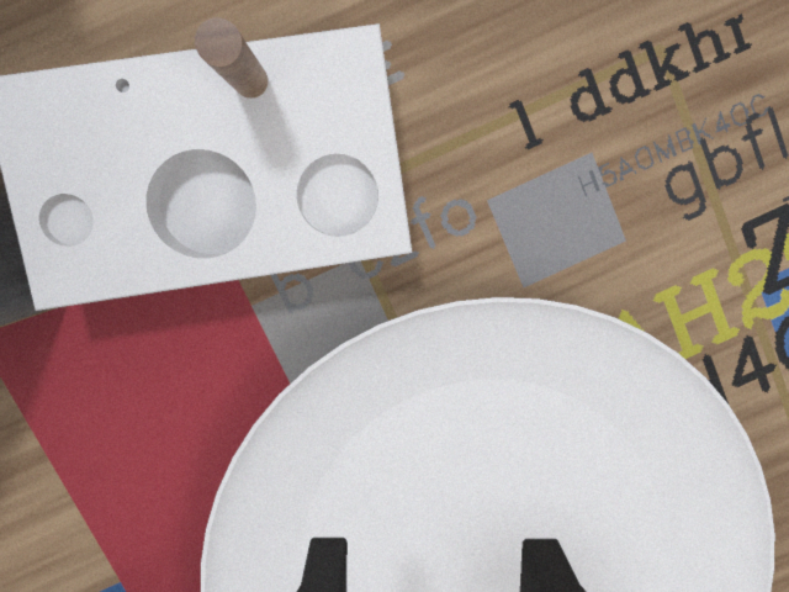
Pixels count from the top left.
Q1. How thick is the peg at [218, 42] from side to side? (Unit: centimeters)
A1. 1.0 cm

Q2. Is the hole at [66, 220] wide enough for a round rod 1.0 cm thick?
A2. Yes

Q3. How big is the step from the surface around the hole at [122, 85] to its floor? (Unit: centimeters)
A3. 0.4 cm

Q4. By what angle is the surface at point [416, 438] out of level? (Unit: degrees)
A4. 0°

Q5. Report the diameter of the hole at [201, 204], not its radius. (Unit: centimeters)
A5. 3.3 cm

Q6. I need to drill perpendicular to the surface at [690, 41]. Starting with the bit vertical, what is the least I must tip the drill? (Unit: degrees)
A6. 0°

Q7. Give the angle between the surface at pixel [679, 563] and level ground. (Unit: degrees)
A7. 21°

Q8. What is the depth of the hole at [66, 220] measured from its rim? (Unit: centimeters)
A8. 0.4 cm

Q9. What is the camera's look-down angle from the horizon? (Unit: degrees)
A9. 80°

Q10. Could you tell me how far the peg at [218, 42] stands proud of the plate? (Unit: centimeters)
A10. 4.7 cm

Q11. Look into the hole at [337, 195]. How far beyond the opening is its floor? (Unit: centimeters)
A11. 0.7 cm

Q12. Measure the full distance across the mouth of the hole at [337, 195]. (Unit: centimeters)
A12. 2.5 cm

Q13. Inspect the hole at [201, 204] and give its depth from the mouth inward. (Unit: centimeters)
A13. 1.5 cm

